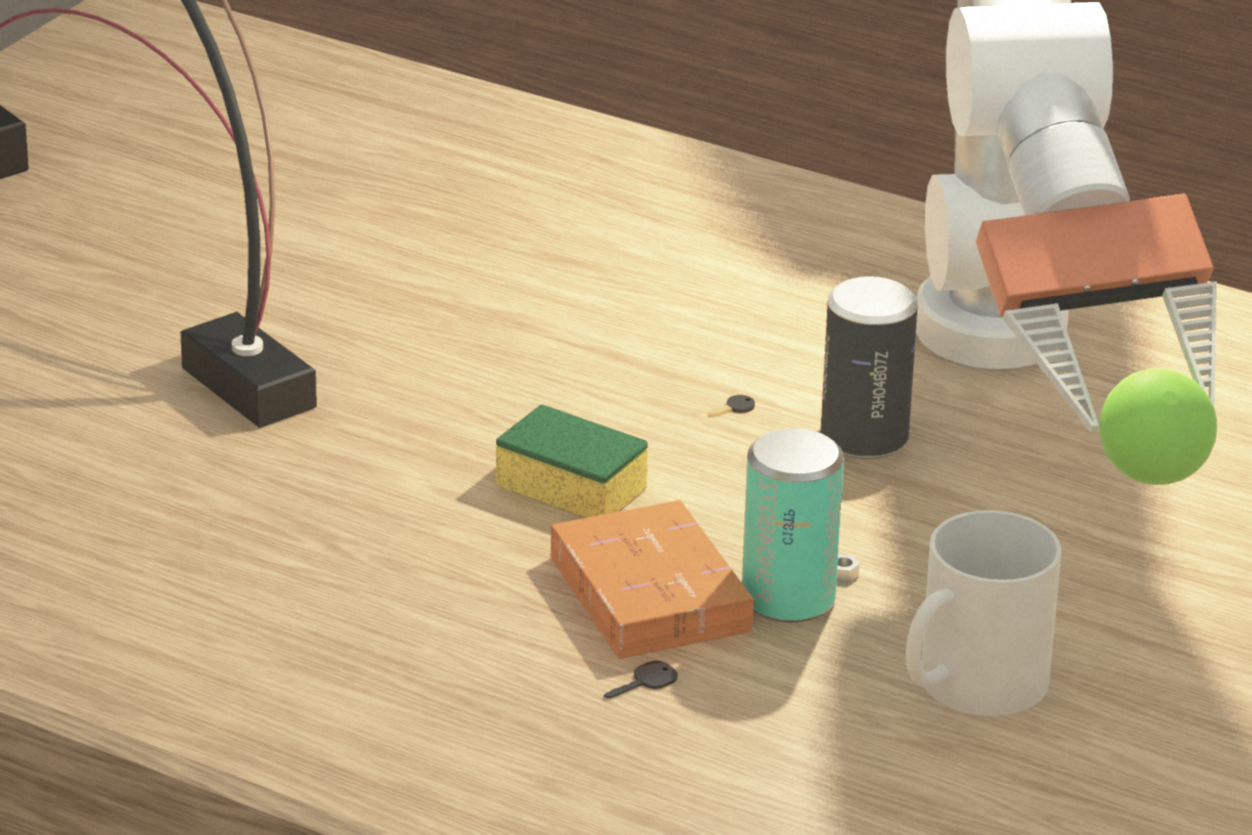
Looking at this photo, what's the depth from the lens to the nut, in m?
2.73m

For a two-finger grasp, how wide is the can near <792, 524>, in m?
0.06m

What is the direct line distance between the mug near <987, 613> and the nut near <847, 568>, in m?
0.19m

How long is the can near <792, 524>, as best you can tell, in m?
0.13m

